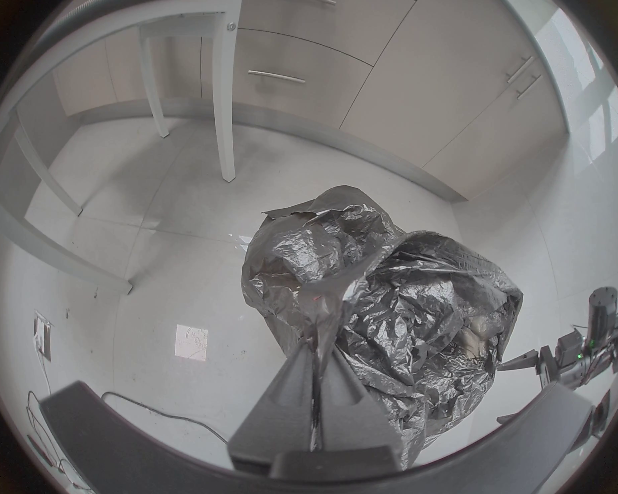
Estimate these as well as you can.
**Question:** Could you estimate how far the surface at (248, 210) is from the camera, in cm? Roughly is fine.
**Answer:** roughly 42 centimetres

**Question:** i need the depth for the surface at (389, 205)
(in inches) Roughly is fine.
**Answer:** roughly 24 inches

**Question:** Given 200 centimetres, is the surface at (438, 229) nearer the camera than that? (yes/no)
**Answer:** yes

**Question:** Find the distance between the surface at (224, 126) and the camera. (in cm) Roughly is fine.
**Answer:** roughly 28 centimetres

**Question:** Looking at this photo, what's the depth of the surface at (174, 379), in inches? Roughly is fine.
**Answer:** roughly 9 inches

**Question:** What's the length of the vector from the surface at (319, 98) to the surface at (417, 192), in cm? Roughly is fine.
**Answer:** roughly 60 centimetres

